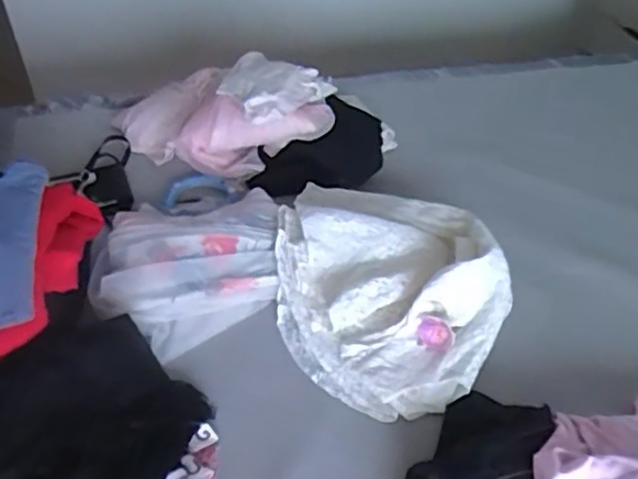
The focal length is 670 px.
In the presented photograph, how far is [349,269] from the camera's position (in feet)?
3.482

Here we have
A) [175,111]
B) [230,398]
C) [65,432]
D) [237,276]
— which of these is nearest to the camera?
[65,432]

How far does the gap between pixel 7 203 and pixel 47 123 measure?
515 mm

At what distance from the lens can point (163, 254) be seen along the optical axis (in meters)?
1.058

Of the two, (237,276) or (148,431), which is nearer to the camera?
(148,431)

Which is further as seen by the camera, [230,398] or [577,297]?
[577,297]

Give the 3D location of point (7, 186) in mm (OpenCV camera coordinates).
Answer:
(-456, -78, 996)

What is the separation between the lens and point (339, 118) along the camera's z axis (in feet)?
4.344

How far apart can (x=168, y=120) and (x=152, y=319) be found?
535 mm

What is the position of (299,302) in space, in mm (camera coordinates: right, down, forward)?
(-30, 97, 1026)

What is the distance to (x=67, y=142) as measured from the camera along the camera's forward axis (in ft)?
4.562

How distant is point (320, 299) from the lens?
1.033 metres

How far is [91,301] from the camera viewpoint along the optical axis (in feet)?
3.296

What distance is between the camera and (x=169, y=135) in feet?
4.402

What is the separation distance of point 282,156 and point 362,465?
0.637 metres

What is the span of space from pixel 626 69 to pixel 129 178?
119.9 cm

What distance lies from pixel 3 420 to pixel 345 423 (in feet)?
1.464

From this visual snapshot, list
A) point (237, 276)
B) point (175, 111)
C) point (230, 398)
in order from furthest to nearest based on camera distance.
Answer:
1. point (175, 111)
2. point (237, 276)
3. point (230, 398)

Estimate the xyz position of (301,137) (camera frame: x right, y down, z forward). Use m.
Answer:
(-0.032, -0.189, 1.243)

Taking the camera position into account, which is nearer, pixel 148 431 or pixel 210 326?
pixel 148 431

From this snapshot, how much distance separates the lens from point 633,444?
0.779 m

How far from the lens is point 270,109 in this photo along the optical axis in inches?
46.42

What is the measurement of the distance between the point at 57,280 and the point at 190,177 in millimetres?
349
